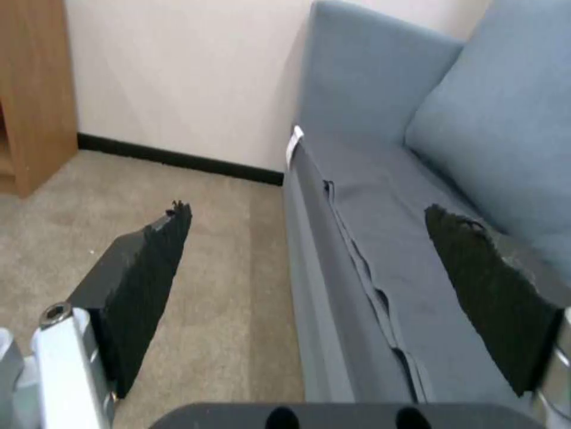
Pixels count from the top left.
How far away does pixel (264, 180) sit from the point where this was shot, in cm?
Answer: roughly 129.9 cm
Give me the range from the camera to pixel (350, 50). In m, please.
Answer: roughly 0.991 m
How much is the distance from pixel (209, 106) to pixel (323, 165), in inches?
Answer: roughly 26.1 in
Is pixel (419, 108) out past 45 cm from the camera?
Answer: yes
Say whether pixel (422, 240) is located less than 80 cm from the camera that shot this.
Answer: yes
